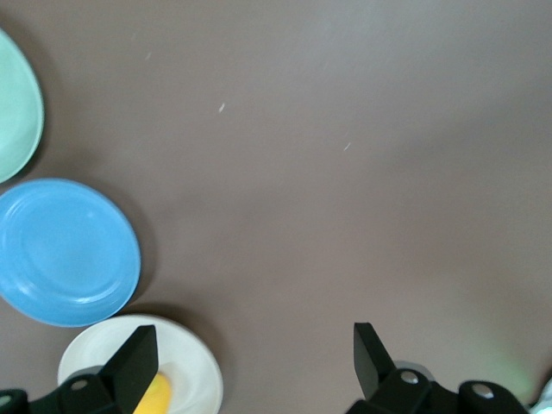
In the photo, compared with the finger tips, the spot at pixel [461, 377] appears lower.
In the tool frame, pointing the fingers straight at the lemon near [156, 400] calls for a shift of 15 centimetres to the left and 23 centimetres down.
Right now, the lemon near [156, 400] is 37 centimetres from the gripper tips.
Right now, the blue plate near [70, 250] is 37 centimetres from the gripper tips.
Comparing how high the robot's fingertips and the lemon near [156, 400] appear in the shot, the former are higher.
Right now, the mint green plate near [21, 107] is 41 centimetres from the gripper tips.
